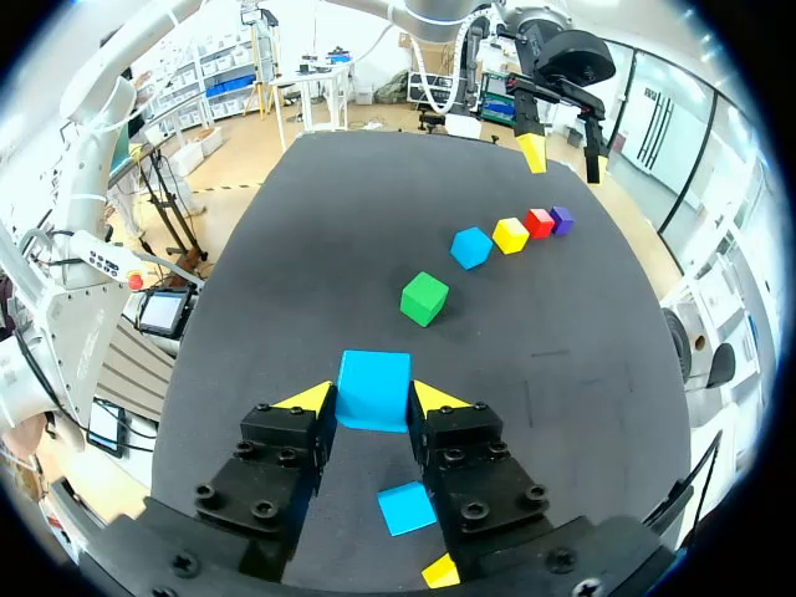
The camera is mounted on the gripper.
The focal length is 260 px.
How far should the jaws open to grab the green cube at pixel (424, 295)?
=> Roughly 3.3 cm
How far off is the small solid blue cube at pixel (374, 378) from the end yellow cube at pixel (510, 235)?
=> Roughly 25.0 cm
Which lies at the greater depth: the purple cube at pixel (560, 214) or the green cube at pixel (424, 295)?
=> The purple cube
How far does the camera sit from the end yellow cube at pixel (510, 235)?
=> Roughly 27.3 cm
